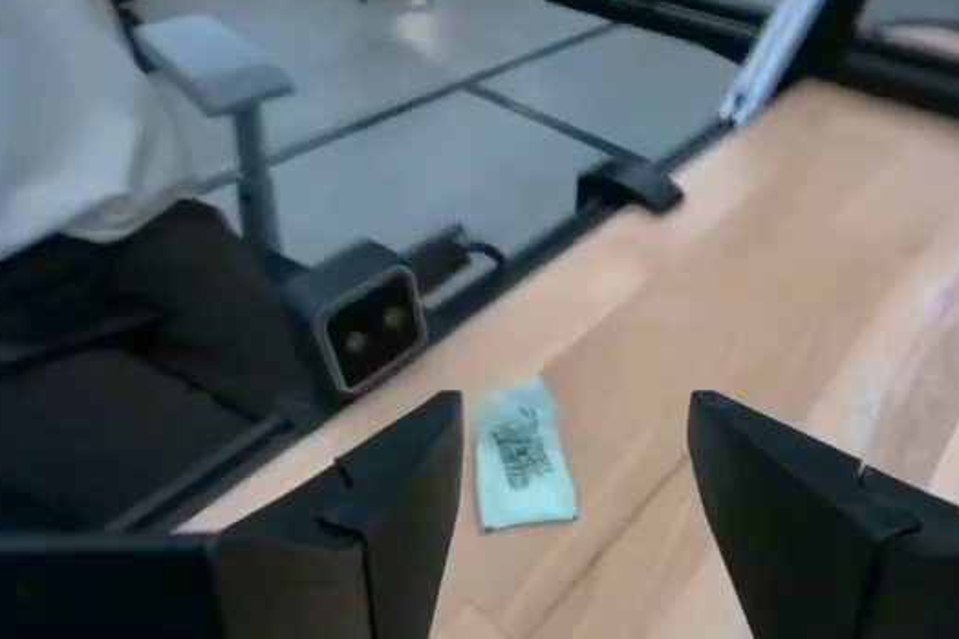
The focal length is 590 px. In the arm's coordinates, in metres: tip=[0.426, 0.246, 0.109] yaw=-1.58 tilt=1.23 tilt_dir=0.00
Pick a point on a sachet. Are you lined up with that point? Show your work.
Sachet: at (518, 458)
Spot straight below the gripper: (553, 633)
Offset right in the picture ≈ -0.011 m
Offset up in the picture ≈ 0.057 m
Picture right, in the arm's axes = (cos(yaw), sin(yaw)) = (cos(-1.58), sin(-1.58)) = (-0.009, -1.000)
Picture up, in the arm's axes = (-sin(yaw), cos(yaw)) = (1.000, -0.009)
Move = offset right × picture right + offset up × picture up = -0.011 × (-0.009, -1.000) + 0.057 × (1.000, -0.009) = (0.057, 0.010) m
Goal = tip + move = (0.426, 0.246) + (0.057, 0.010) = (0.483, 0.256) m
Length of the move = √(0.057² + 0.010²) = 0.058 m
Lined up (within 0.02 m)? 0.058 ≥ 0.02, so no
